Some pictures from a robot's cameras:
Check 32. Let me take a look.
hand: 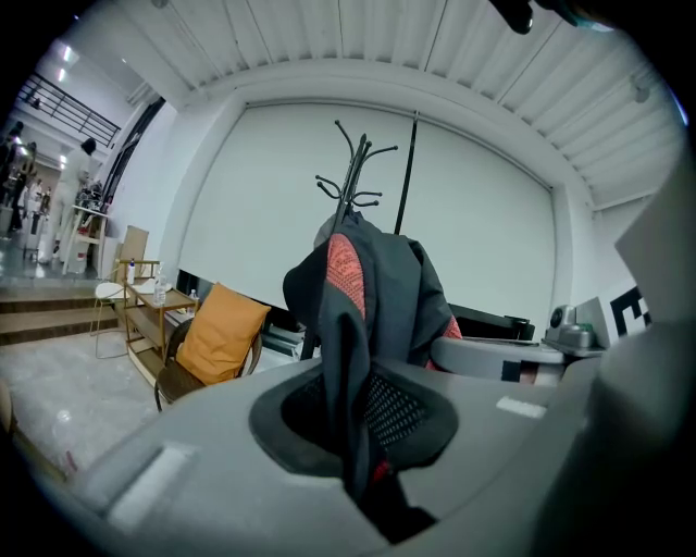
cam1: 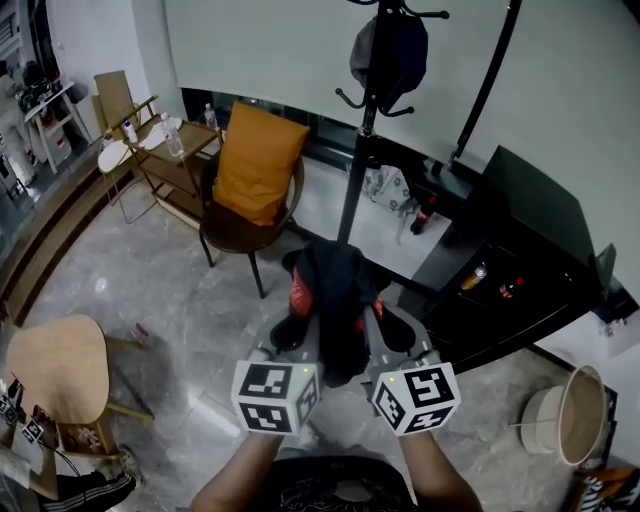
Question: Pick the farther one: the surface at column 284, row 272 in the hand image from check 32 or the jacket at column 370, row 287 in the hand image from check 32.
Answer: I'd go with the surface at column 284, row 272 in the hand image from check 32.

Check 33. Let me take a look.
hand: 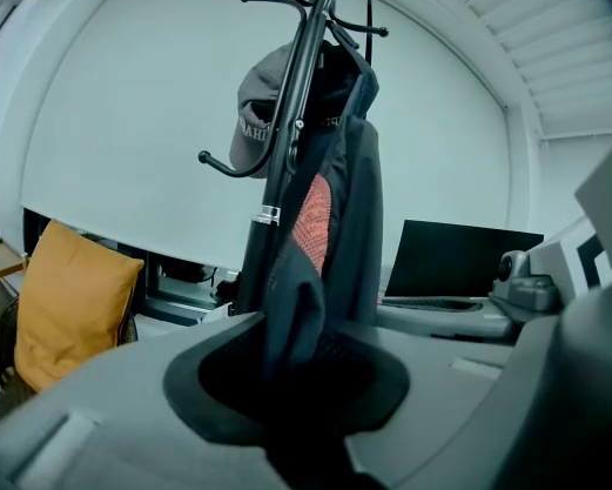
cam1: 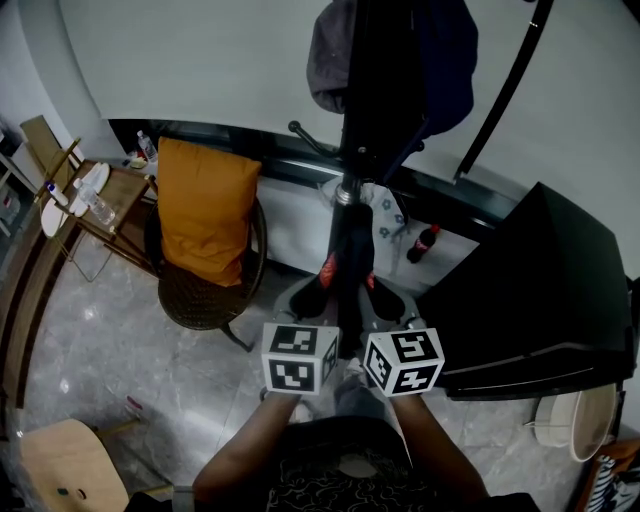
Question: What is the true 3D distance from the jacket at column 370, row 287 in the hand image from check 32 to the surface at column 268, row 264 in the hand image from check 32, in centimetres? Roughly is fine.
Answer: Approximately 110 cm.

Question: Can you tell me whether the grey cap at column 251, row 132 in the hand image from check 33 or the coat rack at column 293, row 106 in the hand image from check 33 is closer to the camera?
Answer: The coat rack is nearer.

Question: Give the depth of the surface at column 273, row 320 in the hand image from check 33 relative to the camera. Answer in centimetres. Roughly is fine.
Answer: Its depth is about 9 cm.

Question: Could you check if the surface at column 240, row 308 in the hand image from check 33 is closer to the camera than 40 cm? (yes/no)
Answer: yes

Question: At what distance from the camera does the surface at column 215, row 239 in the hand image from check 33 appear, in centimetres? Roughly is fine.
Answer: Looks like 56 cm.

